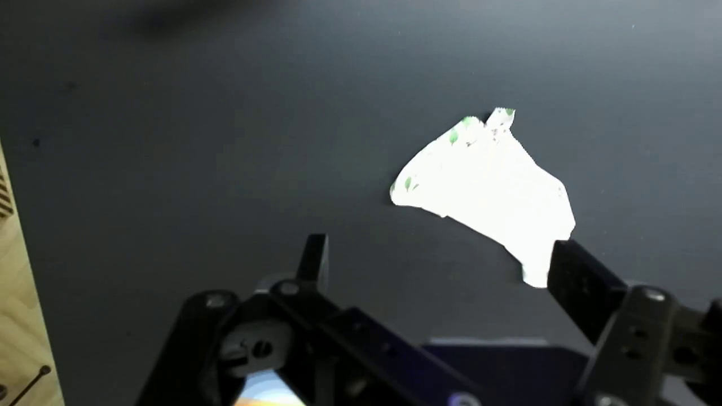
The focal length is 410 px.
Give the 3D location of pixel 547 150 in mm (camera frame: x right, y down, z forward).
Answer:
(231, -69, 518)

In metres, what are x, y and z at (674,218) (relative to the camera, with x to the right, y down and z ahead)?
(0.403, 0.017, 0.537)

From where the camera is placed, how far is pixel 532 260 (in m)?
0.55

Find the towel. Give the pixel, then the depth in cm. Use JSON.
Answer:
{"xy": [491, 185], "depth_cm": 52.4}

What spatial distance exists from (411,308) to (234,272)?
256 millimetres

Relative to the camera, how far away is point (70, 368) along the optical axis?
2.139ft

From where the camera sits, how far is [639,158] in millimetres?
516

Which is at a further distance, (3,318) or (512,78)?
(3,318)

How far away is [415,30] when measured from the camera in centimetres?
48.6

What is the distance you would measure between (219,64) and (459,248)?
38.7 cm

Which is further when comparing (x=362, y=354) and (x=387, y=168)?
(x=387, y=168)

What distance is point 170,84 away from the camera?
1.692 feet

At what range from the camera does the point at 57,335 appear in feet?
2.08

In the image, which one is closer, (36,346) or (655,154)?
(655,154)

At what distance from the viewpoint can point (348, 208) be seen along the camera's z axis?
1.809 ft

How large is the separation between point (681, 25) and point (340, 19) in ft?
1.27

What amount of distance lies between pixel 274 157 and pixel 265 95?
0.256ft

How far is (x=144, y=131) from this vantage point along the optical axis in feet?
1.75
